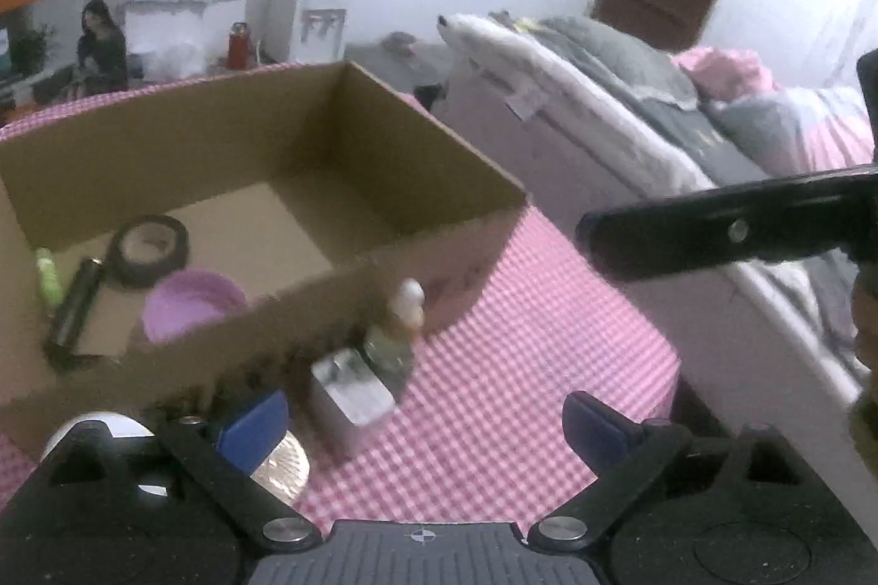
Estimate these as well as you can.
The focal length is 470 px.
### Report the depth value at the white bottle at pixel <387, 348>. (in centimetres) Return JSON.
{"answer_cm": 23.9}

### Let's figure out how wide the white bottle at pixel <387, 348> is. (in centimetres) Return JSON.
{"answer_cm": 2.5}

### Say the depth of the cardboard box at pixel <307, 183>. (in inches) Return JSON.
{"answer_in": 15.3}

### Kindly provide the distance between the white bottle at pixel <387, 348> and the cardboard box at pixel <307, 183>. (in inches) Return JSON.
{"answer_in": 8.2}

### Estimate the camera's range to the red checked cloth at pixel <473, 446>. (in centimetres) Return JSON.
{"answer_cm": 27.6}

